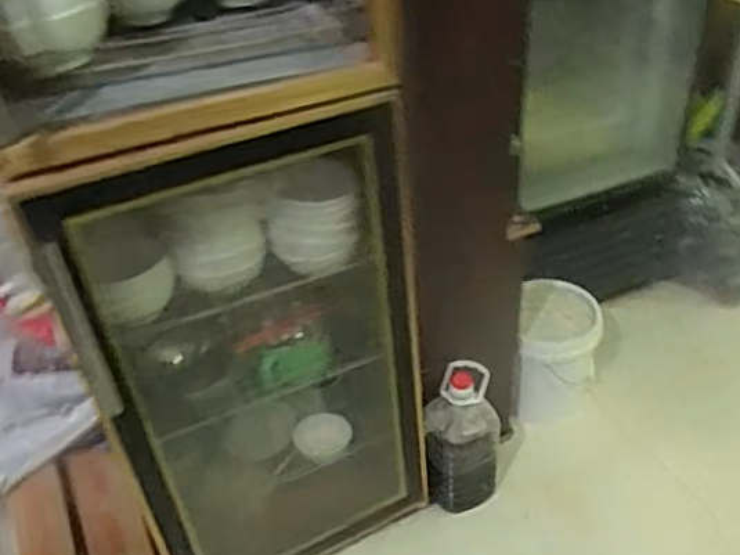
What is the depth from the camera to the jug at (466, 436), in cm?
171.5
